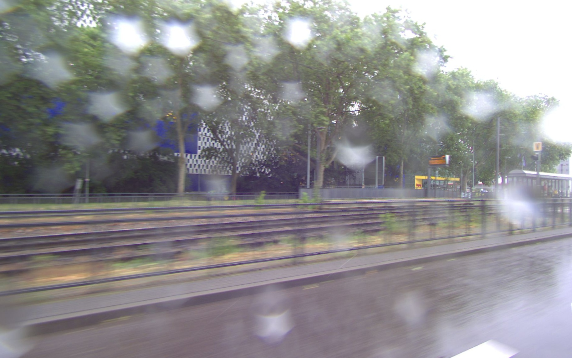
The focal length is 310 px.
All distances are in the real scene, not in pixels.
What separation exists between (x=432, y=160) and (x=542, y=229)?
1836 centimetres

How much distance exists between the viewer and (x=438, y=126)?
3838cm

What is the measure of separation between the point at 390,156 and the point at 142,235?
45.5 meters

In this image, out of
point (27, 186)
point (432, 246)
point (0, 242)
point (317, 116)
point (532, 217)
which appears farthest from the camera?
point (27, 186)

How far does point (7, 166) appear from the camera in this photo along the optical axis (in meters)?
26.9

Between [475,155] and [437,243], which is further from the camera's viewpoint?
[475,155]

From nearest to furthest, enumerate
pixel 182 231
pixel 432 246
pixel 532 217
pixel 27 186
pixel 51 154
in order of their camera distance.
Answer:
pixel 432 246 → pixel 182 231 → pixel 532 217 → pixel 27 186 → pixel 51 154

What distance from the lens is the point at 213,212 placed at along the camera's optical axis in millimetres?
13996

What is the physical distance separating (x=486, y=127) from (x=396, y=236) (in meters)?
53.5

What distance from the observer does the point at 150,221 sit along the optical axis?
12.2m

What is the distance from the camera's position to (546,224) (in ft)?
32.7

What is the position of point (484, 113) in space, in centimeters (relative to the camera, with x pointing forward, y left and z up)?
(4295, -2770, 884)

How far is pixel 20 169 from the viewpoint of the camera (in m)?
28.6

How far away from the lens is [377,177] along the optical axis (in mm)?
36199

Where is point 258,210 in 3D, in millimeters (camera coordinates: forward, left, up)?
(15233, 1346, -1493)

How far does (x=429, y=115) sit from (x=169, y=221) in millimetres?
30542

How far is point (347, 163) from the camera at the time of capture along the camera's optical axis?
184ft

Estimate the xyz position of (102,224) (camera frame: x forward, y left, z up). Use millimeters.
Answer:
(11407, 6767, -1621)

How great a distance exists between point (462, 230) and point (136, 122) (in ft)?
101

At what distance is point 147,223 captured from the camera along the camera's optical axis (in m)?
11.9

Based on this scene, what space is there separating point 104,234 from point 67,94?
15.3 meters

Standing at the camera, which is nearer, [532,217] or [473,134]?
[532,217]
